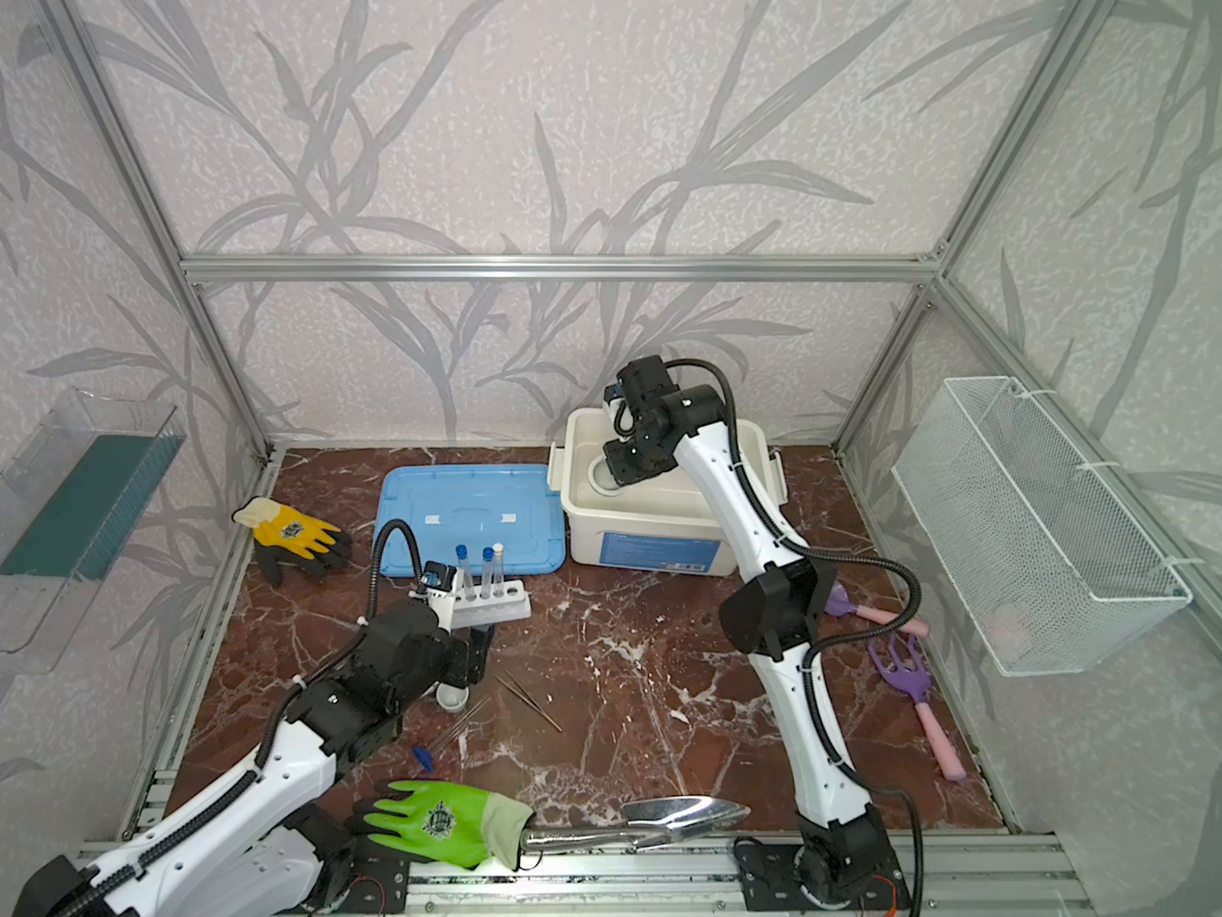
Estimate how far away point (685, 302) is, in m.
1.05
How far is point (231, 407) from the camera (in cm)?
115.7
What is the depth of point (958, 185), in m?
0.90
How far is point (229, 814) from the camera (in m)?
0.48
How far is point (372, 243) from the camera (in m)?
0.96
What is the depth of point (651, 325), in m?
1.09
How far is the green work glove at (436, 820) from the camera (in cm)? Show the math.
Edge pixels: (351, 801), (520, 839)
True size ≈ 22.9 cm
Size in pixels = √((520 − 351)² + (839 − 801)²) = 173 px
Focal length ≈ 610 px
Distance = focal length × true size ÷ size in pixels = 610 × 22.9 ÷ 173 = 80.7 cm
